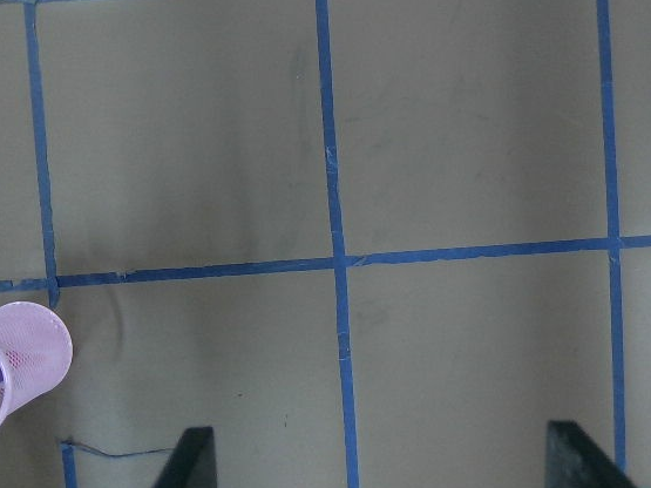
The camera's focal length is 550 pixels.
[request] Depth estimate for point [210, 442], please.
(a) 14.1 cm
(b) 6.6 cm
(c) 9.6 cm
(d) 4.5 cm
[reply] a
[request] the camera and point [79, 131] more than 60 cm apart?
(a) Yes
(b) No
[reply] b
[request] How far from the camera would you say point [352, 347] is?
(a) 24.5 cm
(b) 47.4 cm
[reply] b
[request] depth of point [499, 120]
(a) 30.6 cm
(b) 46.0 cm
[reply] b
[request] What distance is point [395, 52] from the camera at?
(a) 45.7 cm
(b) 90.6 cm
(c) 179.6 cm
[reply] a
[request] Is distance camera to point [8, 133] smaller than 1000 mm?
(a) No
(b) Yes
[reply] b
